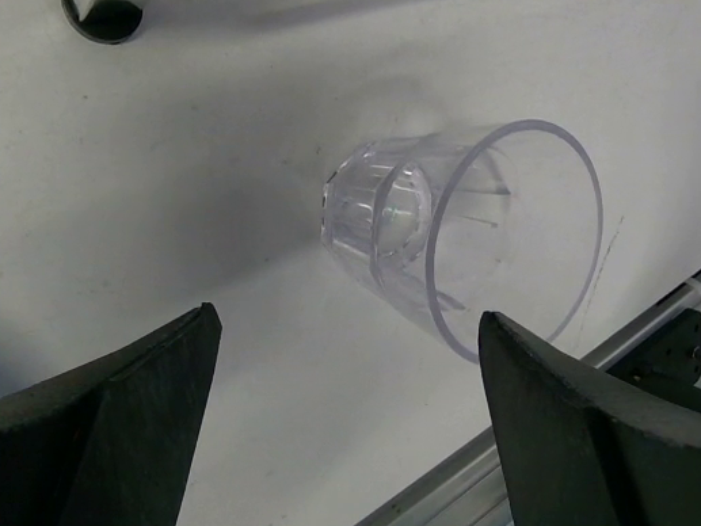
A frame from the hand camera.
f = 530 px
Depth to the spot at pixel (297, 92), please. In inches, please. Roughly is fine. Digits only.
9
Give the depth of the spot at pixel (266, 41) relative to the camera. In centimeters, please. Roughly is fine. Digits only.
21
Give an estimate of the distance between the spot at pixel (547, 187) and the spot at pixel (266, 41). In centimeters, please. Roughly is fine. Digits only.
12
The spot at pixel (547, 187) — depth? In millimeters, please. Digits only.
200
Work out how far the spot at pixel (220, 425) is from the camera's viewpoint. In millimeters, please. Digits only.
232
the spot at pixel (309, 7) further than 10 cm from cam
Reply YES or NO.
YES.
